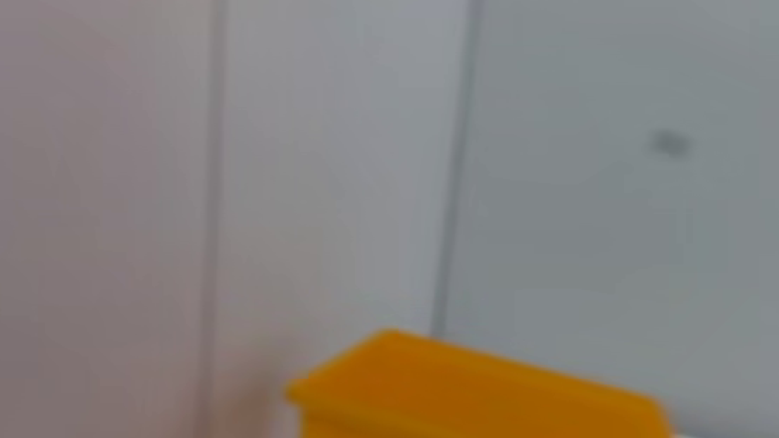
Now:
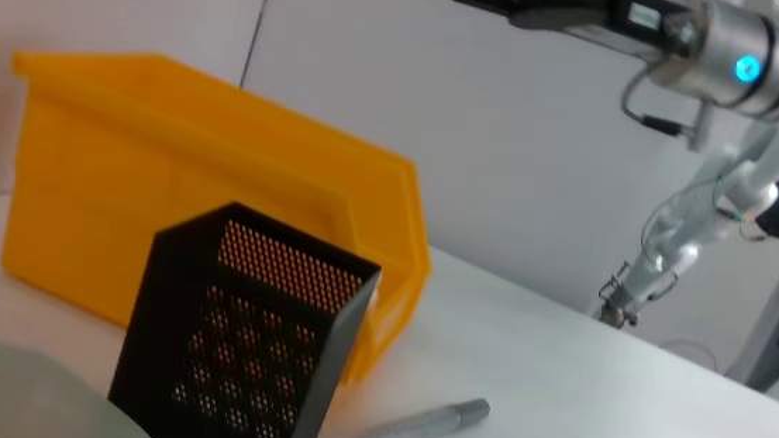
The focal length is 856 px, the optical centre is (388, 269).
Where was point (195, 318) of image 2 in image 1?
out of view
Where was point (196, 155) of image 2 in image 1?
out of view
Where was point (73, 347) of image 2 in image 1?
out of view
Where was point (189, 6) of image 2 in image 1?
[397, 250]
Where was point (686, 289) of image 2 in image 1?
out of view
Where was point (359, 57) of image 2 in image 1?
[556, 250]
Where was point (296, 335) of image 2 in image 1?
out of view
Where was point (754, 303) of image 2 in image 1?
out of view
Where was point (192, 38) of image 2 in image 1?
[402, 275]
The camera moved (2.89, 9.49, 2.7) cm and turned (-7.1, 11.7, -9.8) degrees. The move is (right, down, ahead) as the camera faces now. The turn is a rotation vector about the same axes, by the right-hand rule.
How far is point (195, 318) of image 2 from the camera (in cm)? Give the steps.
In image 1: out of view, so can't triangulate
Depth by eye ≈ 30.8 cm
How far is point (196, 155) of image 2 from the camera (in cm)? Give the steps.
In image 1: out of view, so can't triangulate
Depth by eye ≈ 41.3 cm
